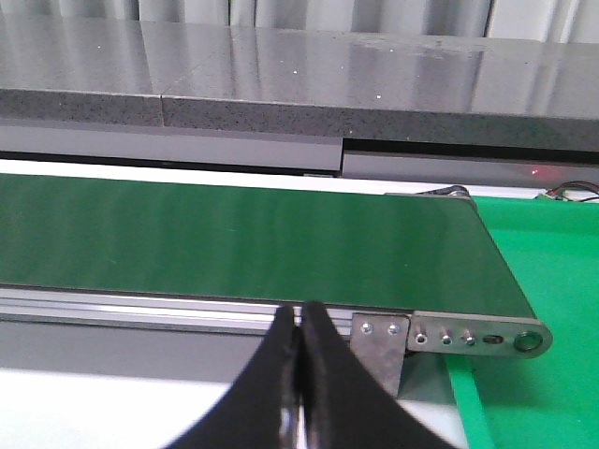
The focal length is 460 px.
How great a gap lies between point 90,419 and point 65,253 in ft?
0.352

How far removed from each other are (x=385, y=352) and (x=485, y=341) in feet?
0.191

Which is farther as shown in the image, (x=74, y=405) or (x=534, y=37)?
(x=534, y=37)

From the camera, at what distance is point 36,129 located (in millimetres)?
585

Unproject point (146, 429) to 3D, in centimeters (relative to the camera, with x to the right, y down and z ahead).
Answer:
(-9.0, 12.9, 27.8)

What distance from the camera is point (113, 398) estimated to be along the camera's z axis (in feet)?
0.974

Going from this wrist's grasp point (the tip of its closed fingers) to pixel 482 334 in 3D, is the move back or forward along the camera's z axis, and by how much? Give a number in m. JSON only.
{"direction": "forward", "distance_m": 0.153}

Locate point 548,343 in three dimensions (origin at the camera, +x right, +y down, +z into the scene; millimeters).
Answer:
(147, 76, 272)

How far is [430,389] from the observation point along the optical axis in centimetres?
31.0

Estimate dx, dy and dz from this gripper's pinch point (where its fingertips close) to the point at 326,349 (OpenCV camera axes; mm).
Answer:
(3, -6, -28)

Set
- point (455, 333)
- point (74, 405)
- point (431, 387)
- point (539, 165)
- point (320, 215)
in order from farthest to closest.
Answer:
point (539, 165) → point (320, 215) → point (431, 387) → point (74, 405) → point (455, 333)

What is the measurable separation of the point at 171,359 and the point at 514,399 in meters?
0.231

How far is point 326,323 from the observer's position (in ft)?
0.331

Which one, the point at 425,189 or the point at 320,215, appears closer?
the point at 320,215

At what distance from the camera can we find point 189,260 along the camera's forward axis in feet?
1.015

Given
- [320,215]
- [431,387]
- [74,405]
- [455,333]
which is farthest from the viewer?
[320,215]

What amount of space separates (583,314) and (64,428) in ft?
1.271

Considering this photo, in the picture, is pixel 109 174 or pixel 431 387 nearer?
pixel 431 387

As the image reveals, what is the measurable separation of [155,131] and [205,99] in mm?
82

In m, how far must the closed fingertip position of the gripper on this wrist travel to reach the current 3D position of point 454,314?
0.179

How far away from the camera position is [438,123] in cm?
54.2

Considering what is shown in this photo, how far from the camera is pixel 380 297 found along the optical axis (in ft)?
0.924

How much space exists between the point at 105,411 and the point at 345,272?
174 mm

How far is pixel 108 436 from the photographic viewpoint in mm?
274

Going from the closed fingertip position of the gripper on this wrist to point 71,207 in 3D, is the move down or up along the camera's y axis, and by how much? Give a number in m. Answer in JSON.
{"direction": "up", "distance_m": 0.037}

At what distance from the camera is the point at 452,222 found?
36.6cm

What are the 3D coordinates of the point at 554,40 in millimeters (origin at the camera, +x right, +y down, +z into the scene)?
(592, -397, 1067)
